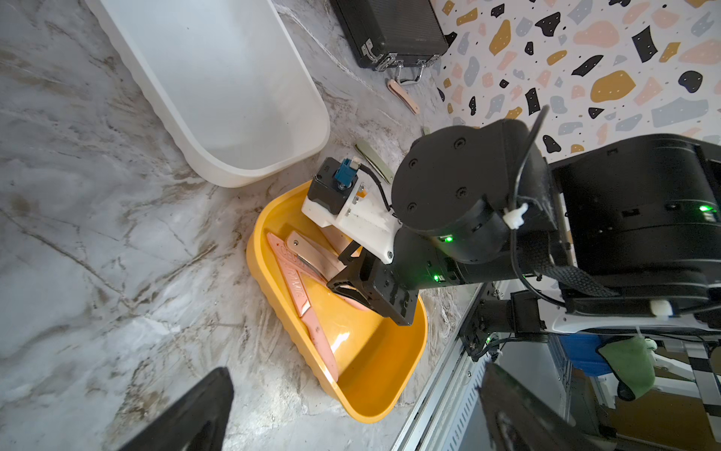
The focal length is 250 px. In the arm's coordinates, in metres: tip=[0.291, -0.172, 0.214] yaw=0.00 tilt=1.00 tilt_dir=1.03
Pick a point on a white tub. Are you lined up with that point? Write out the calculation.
White tub: at (211, 58)
Going straight down, the gripper lands at: (224, 349)
Gap right in the picture ~ -0.063 m
Gap up in the picture ~ 0.291 m
Picture right, in the arm's axes = (cos(yaw), sin(yaw)) = (cos(0.00), sin(0.00)) = (1.000, 0.000)
Picture up, in the arm's axes = (-sin(yaw), cos(yaw)) = (0.000, 1.000)
Move = gap right * picture right + gap up * picture up = -0.063 * (1.000, 0.000) + 0.291 * (0.000, 1.000) = (-0.063, 0.291) m
New position = tip + move = (0.291, -0.172) + (-0.063, 0.291) = (0.228, 0.119) m
Distance to move = sqrt((-0.063)**2 + 0.291**2) = 0.298 m
Lined up (within 0.02 m)? 0.298 >= 0.02, so no
